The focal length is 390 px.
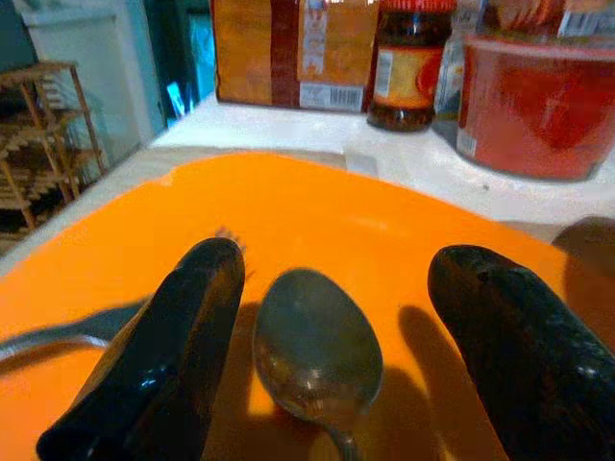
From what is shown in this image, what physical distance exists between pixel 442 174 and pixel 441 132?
0.10 metres

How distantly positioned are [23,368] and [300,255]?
112 millimetres

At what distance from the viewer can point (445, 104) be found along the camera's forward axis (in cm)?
39.6

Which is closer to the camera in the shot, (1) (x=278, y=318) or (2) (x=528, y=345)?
(2) (x=528, y=345)

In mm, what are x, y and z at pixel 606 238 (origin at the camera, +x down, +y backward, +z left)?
(7, -216, -168)

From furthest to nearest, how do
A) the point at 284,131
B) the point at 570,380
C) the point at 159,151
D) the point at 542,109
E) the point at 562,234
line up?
1. the point at 284,131
2. the point at 159,151
3. the point at 542,109
4. the point at 562,234
5. the point at 570,380

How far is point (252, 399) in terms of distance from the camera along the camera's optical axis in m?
0.12

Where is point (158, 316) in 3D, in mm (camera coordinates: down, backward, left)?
(15, -65, 25)

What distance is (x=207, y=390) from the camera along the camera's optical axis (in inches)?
2.79

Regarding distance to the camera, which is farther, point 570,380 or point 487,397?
point 487,397

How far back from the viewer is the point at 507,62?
256 mm

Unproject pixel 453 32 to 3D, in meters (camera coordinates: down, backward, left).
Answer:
(-0.170, -0.337, -0.128)

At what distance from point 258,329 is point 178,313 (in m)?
0.07

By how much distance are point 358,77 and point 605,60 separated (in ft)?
0.70

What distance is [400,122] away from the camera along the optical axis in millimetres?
360

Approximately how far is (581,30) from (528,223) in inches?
6.26

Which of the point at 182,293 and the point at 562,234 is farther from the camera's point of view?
the point at 562,234

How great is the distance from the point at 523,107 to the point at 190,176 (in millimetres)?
225

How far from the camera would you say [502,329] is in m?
0.07

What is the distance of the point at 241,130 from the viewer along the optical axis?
37.3cm

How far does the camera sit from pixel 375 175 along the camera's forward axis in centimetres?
28.2

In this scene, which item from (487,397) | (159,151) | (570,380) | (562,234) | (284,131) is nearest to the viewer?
(570,380)

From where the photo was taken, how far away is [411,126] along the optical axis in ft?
1.18
